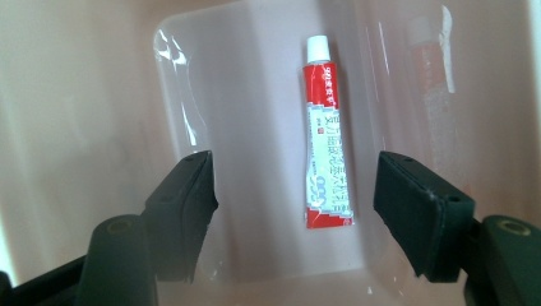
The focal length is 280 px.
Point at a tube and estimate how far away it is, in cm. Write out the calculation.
Location: (328, 142)
Opposite edges: (326, 42), (329, 227)
Span in the image = √((329 - 326)² + (227 - 42)²) = 185 px
True span ≈ 12.7 cm
Distance = focal length · true span / span in the image = 280 · 12.7 / 185 = 19.2 cm
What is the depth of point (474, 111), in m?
0.19
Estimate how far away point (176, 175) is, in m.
0.09
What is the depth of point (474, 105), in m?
0.19
